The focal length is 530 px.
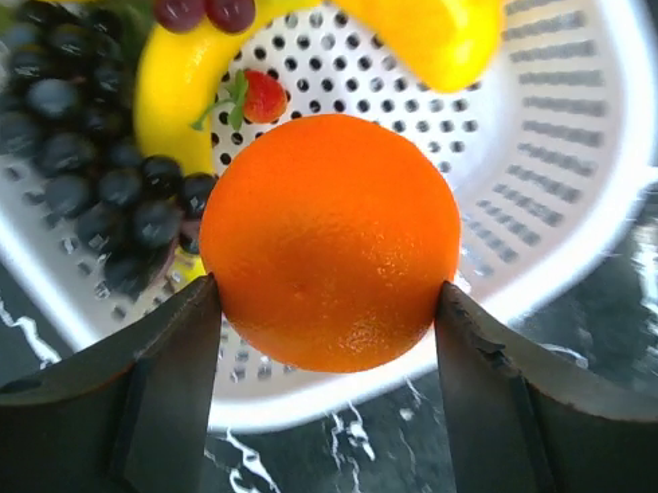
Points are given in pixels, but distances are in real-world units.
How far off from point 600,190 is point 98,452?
7.37 inches

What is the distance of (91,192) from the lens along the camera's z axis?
0.637 ft

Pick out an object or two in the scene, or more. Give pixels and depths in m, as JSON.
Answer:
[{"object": "white basket", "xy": [604, 141], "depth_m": 0.195}, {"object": "banana", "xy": [181, 66], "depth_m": 0.219}, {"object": "strawberry", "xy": [262, 97], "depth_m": 0.242}]

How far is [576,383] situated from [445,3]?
0.551 feet

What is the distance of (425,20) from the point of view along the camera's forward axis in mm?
201

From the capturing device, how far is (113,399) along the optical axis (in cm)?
7.6

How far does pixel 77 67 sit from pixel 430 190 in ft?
0.530

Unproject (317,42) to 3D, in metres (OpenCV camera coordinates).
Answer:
(-0.006, -0.100, 0.253)

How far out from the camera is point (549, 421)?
0.229 feet

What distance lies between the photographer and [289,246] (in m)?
0.129

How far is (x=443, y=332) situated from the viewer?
0.446 feet

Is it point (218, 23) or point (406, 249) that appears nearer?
point (406, 249)

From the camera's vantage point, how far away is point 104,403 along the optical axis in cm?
7.3

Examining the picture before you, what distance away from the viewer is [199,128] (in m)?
0.229

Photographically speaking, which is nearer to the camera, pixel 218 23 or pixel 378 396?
pixel 218 23

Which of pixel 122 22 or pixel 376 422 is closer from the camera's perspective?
pixel 122 22

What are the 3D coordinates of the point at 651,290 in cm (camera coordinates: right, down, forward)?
(18.3, 2.5, 29.3)

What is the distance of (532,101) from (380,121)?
73mm
